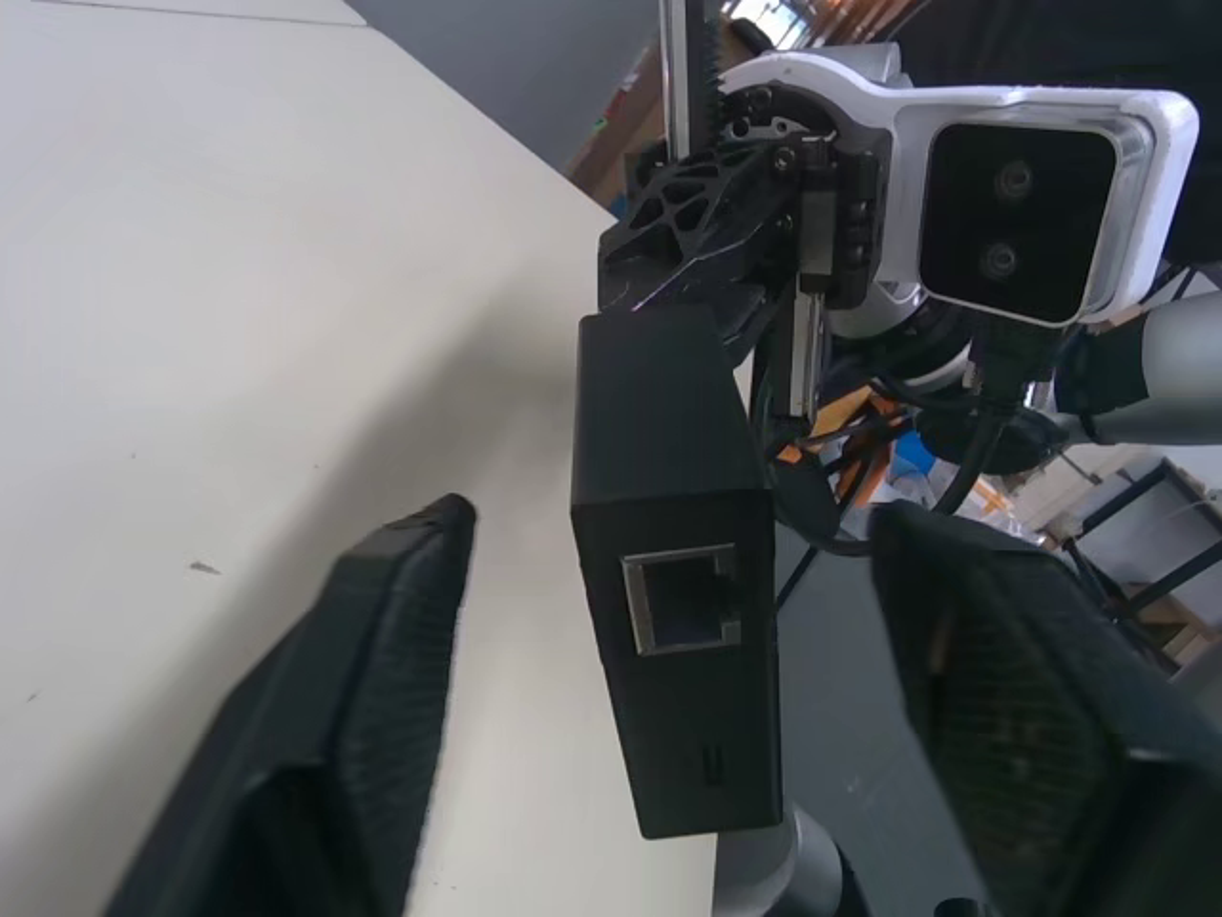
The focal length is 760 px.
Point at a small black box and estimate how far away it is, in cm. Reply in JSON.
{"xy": [673, 501], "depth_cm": 7.6}
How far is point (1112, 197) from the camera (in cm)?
14.0
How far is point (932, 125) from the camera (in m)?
0.157
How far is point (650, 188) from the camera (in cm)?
15.9
